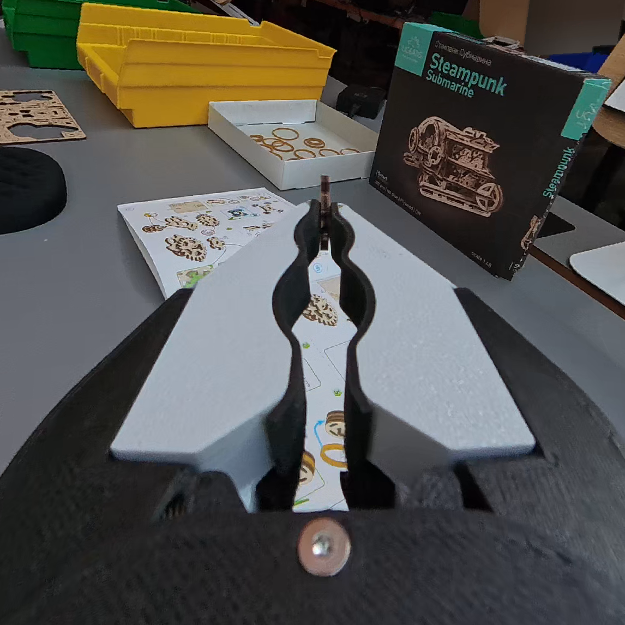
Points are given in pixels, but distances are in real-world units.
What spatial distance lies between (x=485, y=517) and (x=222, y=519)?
0.103 feet

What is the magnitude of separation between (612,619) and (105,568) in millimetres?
54

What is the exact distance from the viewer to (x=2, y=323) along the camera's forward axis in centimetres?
26.7

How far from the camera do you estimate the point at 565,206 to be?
526 millimetres

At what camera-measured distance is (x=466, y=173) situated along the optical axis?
1.203 feet

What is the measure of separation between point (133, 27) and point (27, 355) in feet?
1.813

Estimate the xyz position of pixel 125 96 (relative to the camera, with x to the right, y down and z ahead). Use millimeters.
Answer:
(-210, -246, 466)

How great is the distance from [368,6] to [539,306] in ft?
8.460

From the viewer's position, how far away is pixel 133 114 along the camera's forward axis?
487 mm

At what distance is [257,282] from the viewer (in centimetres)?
9.8

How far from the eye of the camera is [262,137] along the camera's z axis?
1.772ft

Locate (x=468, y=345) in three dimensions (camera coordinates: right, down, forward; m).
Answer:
(0.029, 0.005, 0.082)

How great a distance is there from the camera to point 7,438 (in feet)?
0.722

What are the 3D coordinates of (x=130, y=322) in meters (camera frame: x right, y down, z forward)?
(-0.112, 0.002, 0.281)

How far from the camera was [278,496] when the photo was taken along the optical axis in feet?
0.712

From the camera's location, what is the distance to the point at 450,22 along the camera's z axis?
2013mm

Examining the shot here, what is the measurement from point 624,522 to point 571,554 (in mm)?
12
